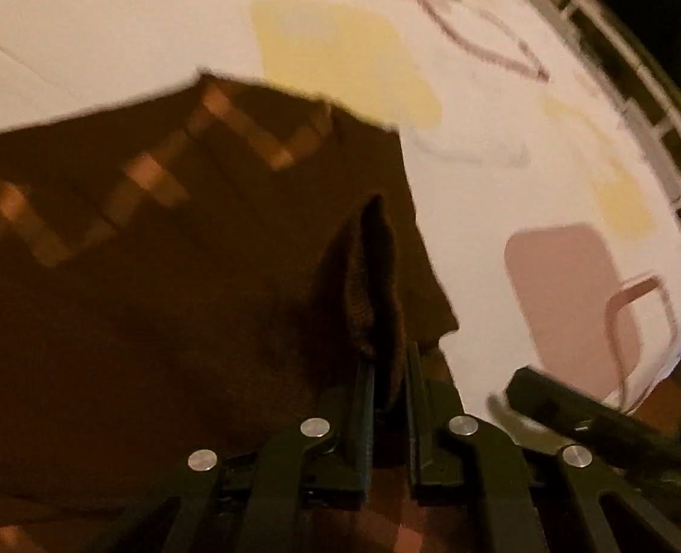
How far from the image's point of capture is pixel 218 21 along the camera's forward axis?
10.50 inches

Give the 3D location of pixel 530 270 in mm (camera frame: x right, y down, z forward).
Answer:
(156, -4, 273)

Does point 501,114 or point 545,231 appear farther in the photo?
point 501,114

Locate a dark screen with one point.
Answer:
(678, 24)

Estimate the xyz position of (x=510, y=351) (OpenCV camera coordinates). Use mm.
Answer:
(119, 54, 236)

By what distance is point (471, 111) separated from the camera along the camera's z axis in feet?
1.088

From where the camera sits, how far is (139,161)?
0.189m

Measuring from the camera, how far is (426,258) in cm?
23.2

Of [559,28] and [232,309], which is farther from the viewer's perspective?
[559,28]

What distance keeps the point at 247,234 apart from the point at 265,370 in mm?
75

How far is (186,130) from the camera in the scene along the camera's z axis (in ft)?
0.679

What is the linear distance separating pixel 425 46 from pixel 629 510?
44.7 cm

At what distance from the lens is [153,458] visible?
0.441ft

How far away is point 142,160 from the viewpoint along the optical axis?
190 mm

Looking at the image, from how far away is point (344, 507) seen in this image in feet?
0.227

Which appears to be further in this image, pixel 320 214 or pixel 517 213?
pixel 517 213

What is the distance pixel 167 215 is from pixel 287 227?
7.0 cm

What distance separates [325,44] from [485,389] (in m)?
0.326
